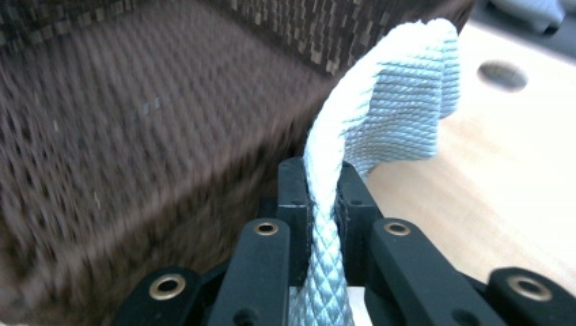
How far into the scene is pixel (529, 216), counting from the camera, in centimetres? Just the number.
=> 21.9
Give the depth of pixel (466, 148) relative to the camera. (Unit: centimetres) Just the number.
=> 25.9
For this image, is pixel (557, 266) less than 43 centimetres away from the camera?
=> Yes.
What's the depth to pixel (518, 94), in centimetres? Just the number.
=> 30.6
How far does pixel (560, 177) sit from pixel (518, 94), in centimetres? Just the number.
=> 10.6
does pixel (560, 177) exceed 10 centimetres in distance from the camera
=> Yes.
